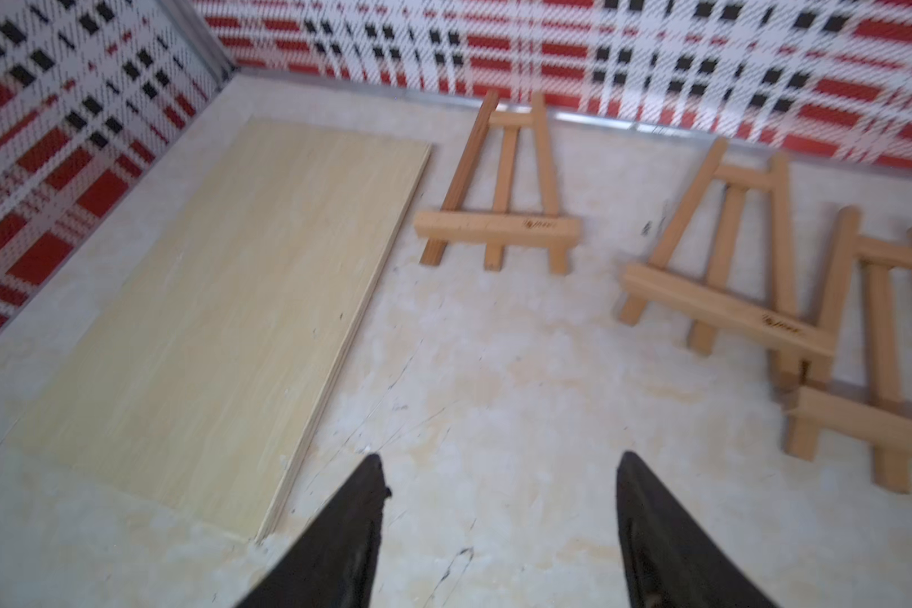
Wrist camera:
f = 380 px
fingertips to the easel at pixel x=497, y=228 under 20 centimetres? No.
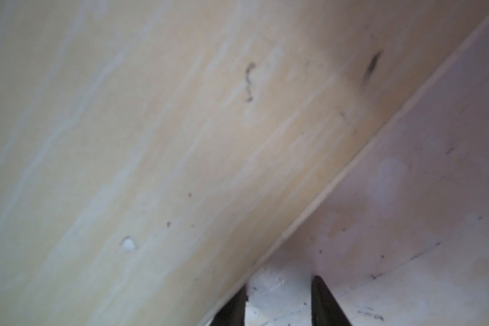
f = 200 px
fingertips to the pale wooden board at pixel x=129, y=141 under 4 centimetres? No.
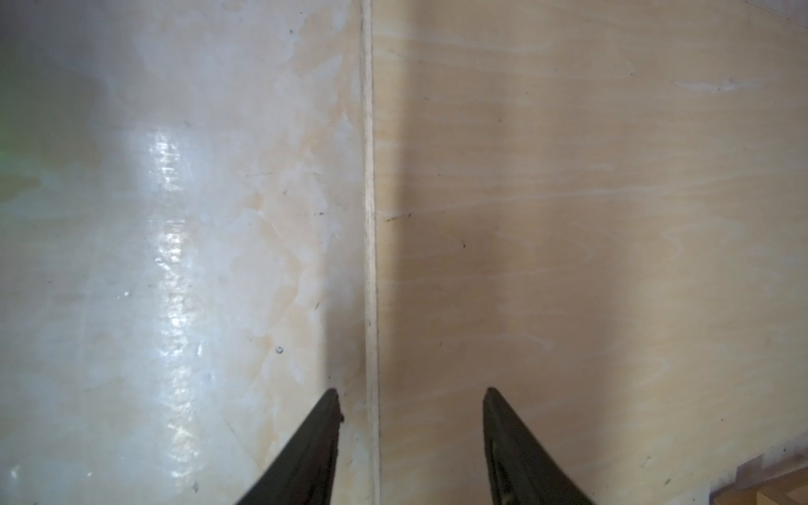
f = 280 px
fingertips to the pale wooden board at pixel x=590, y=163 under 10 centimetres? No.
